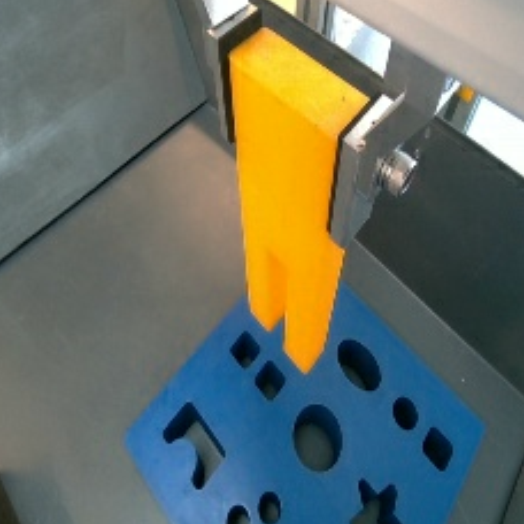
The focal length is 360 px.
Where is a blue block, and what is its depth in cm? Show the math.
Position in the image: (396, 435)
Endpoints: (145, 411), (469, 411)
Size in pixels = 469 - 145 = 324 px
True size ≈ 29.2 cm
Distance from the camera = focal length * true size / size in pixels = 360 * 29.2 / 324 = 32.4 cm
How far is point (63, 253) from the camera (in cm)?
44.2
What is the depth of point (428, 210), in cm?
38.1
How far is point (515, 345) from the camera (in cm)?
36.8
